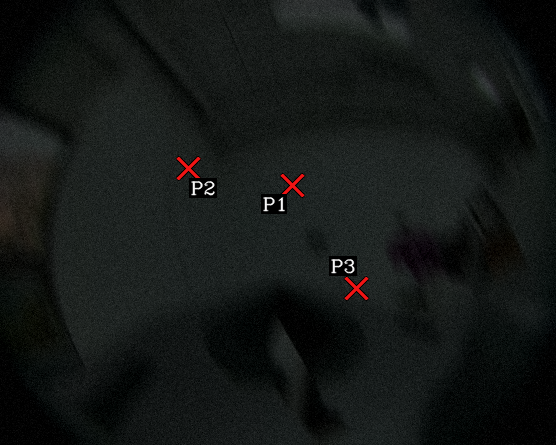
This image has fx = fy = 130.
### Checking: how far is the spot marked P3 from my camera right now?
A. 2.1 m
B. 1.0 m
B.

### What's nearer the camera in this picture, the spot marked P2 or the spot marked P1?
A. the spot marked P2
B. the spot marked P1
A.

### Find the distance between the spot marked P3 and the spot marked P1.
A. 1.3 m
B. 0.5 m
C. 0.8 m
A.

